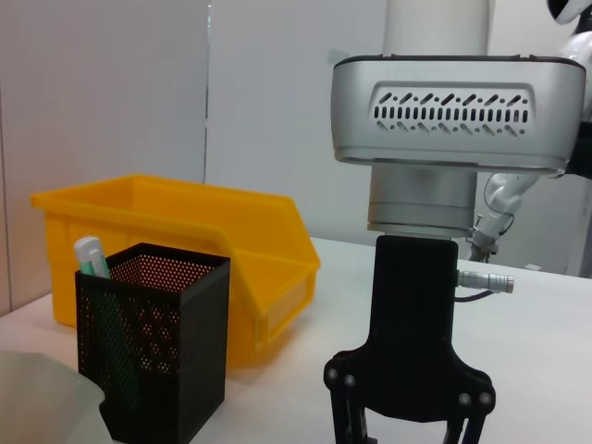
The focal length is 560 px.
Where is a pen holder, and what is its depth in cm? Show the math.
Location: (152, 348)
Endpoints: (77, 340), (227, 340)
Apparent size = 227 - 77 = 150 px
True size ≈ 9.8 cm
Distance = focal length * true size / apparent size = 560 * 9.8 / 150 = 36.6 cm
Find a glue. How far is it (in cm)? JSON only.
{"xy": [92, 259], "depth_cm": 34.0}
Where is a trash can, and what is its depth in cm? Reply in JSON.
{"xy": [199, 351], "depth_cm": 35.9}
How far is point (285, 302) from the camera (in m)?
0.474
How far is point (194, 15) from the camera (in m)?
0.804
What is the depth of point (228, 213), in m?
0.558
